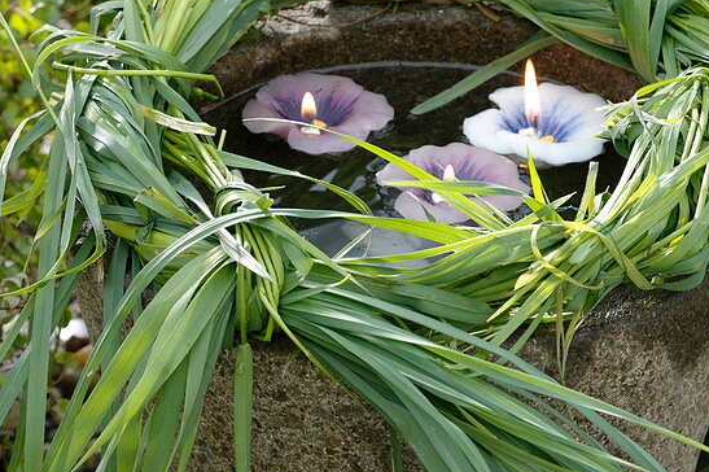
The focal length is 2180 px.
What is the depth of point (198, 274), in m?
1.046
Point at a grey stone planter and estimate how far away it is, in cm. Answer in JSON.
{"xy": [351, 442], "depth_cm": 112.3}
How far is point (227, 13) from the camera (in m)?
1.215
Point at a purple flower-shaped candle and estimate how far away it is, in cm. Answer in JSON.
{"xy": [451, 173], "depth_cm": 117.5}
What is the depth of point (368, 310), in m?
1.066
